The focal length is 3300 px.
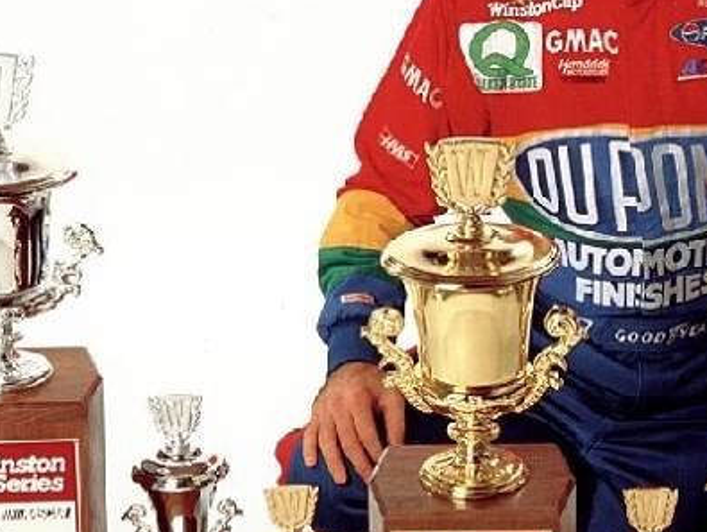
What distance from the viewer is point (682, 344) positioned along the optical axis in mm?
4758

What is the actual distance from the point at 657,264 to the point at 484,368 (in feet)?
2.57

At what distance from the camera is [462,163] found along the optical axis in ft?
12.8

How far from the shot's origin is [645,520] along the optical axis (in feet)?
13.1

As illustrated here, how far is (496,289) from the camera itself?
153 inches

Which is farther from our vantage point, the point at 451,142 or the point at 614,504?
the point at 614,504

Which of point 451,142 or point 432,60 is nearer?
point 451,142

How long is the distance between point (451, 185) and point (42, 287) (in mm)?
647

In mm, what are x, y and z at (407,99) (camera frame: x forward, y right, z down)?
(4703, 76, -237)

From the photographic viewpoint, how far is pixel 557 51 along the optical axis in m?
4.63

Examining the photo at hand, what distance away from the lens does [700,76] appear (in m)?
4.60

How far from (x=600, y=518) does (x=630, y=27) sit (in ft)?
2.31

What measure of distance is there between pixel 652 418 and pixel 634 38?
57 cm

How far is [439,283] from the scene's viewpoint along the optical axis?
12.8 feet

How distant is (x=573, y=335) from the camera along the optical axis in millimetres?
4037

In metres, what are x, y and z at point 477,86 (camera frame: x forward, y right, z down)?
(4.67, 0.17, -0.25)

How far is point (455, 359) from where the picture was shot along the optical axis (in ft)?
12.9

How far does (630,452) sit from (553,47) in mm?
598

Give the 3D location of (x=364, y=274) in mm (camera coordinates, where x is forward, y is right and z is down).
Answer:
(4666, 15, 13)

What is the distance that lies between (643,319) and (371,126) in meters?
0.48

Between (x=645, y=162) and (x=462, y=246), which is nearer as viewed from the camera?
(x=462, y=246)
